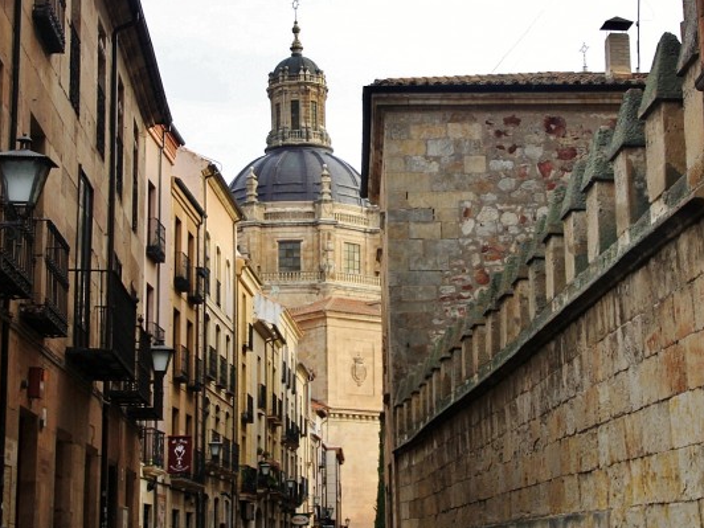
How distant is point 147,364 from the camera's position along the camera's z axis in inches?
779

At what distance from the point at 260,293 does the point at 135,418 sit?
38211mm

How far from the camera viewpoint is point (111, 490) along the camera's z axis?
18.8 m

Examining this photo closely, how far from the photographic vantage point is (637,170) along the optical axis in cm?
843

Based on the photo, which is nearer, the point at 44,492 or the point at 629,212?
the point at 629,212

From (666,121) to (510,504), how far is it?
578 centimetres

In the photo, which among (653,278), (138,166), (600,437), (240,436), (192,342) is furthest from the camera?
(240,436)

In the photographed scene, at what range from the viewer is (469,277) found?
22.6m

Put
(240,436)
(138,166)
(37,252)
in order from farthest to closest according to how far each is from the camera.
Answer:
(240,436) → (138,166) → (37,252)

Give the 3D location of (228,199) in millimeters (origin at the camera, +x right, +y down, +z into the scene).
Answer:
(-3721, -1951, 45597)

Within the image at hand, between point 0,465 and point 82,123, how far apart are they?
17.4 feet

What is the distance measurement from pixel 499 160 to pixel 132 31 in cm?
630

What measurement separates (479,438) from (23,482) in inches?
170

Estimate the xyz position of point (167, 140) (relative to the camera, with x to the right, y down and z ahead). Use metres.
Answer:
(-3.82, -2.55, 31.37)

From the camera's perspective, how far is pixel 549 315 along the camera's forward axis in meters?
10.5

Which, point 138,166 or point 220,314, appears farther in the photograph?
point 220,314

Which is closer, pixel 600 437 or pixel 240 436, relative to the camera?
pixel 600 437

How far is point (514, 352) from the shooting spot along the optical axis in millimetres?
11905

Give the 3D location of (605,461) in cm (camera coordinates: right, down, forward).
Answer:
(153, 119, 921)

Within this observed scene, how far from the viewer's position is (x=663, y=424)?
7.88m

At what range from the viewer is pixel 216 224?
144 ft

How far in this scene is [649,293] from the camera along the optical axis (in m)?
8.07

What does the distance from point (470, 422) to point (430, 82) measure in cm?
853
